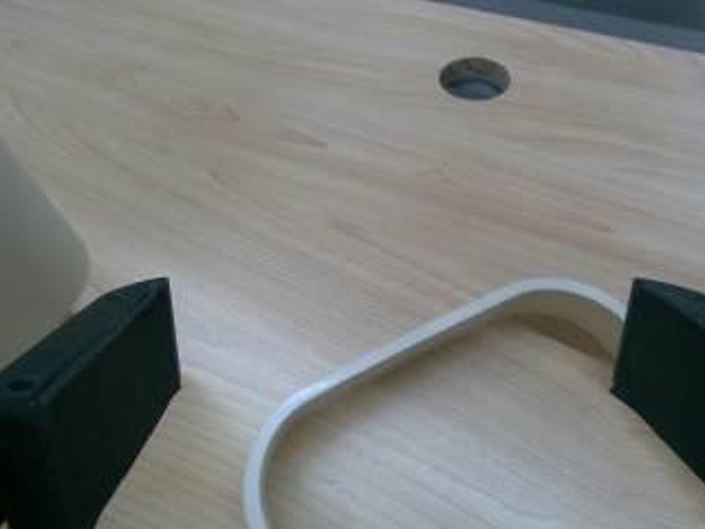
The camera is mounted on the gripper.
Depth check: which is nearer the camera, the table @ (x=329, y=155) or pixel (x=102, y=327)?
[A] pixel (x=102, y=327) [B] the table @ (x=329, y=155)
A
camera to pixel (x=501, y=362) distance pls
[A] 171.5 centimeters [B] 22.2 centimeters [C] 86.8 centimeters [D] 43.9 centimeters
B
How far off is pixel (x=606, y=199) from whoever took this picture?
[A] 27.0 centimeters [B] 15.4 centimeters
A
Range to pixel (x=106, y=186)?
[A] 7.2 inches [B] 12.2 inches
B
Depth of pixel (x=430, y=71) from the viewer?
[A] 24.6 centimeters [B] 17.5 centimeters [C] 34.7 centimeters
C
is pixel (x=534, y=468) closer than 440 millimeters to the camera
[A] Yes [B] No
A
